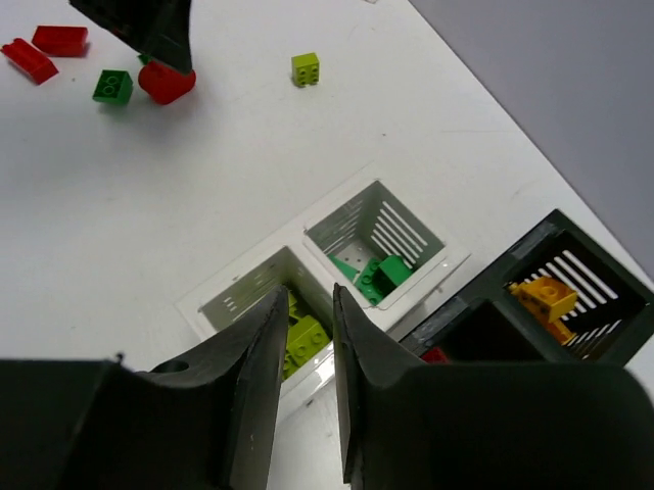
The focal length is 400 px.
L/R of the black container at [482, 324] w.r.t. gripper: right
the black container at [482, 324] offset from fingertips along pointing direction: 67 millimeters
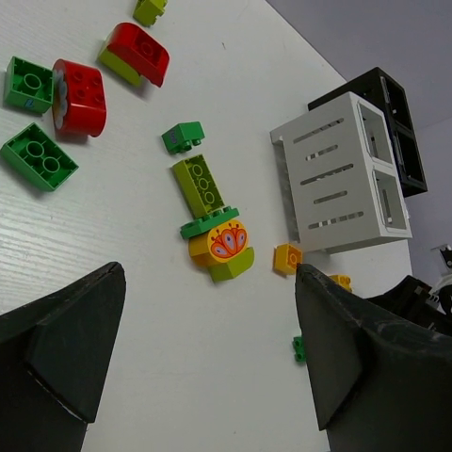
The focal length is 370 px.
L/R of the small green brick at [202, 225] w.r.t. gripper: left
the small green brick at [202, 225] offset from fingertips along pointing direction: 160 millimeters
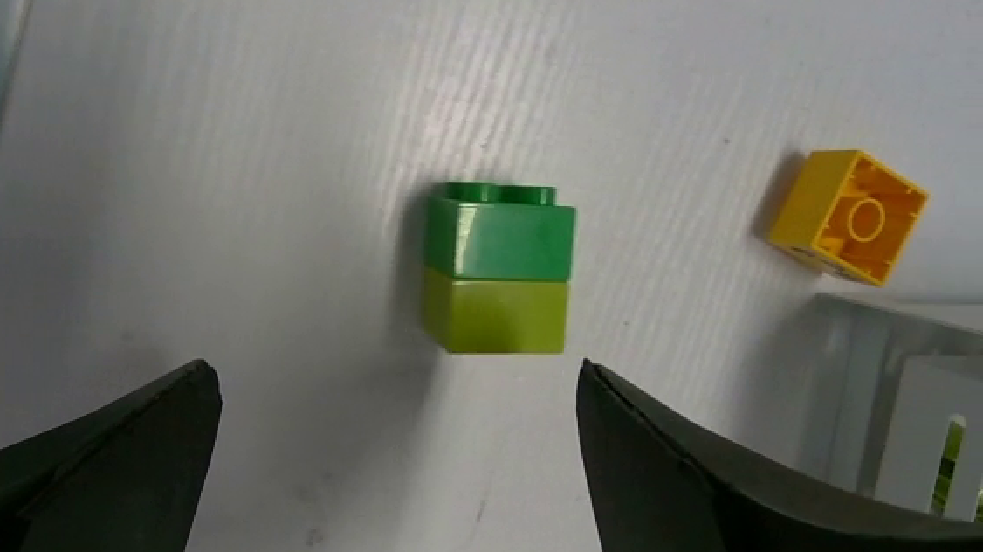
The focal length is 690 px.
L/R of the small green brick at [488, 231] w.r.t. gripper: right
the small green brick at [488, 231] offset from fingertips along pointing direction: 38 millimeters
